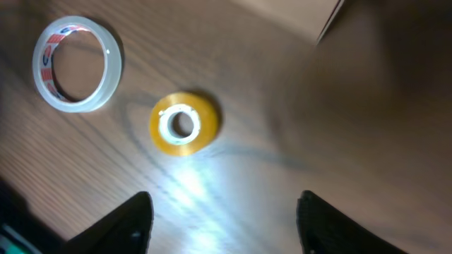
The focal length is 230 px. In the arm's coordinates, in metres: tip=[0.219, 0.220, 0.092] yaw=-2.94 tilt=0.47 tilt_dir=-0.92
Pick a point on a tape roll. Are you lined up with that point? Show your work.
Tape roll: pixel (71, 24)
Spot straight below the gripper: (250, 165)
Offset right in the image ~ -0.175 m
Offset up in the image ~ 0.132 m
Image right, in the arm's axes = (cos(yaw), sin(yaw)) = (cos(-2.94), sin(-2.94)) = (-0.980, -0.200)
Image up, in the arm's axes = (-sin(yaw), cos(yaw)) = (0.200, -0.980)
Move = offset right * image right + offset up * image up = -0.175 * (-0.980, -0.200) + 0.132 * (0.200, -0.980) = (0.198, -0.094) m
Target = tip + move = (0.219, 0.220) + (0.198, -0.094) = (0.417, 0.126) m
Distance to move = sqrt(0.198**2 + (-0.094)**2) = 0.219 m
Lined up (within 0.02 m)? 0.219 >= 0.02, so no
